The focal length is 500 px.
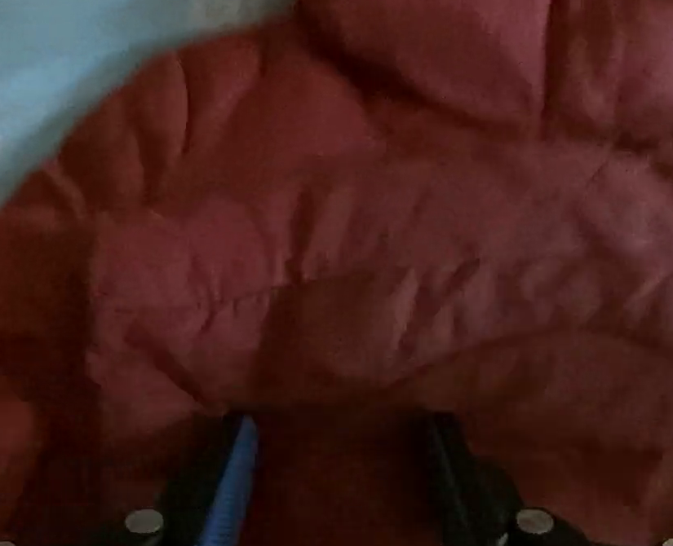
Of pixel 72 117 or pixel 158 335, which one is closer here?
pixel 158 335

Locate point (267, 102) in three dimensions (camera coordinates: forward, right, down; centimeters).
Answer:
(20.1, -2.9, -7.1)

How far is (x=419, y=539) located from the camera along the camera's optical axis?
106mm

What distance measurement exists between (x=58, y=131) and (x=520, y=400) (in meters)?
0.241

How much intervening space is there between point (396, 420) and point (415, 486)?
1.9cm

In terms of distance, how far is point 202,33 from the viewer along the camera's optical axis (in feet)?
0.808

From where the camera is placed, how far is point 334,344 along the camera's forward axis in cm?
13.3

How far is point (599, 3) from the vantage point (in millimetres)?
216

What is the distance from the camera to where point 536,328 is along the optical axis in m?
0.140

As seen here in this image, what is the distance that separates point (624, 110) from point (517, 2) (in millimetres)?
82

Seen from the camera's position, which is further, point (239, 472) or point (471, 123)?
point (471, 123)

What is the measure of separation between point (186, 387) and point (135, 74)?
6.28 inches

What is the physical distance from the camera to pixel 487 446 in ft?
0.408

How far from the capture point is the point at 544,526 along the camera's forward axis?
0.073 m

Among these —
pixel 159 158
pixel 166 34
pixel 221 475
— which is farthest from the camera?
pixel 166 34

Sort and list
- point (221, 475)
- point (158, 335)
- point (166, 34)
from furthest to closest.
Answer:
point (166, 34) → point (158, 335) → point (221, 475)

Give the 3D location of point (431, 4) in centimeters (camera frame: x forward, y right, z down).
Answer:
(20.8, 4.4, -12.5)

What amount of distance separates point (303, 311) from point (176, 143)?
0.306ft

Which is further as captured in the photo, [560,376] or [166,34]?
[166,34]

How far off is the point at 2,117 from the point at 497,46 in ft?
0.849

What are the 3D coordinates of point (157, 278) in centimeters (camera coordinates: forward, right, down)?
(13.1, -4.9, 0.1)

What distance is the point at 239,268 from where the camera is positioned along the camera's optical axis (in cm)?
13.9

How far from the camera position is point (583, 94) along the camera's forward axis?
226mm
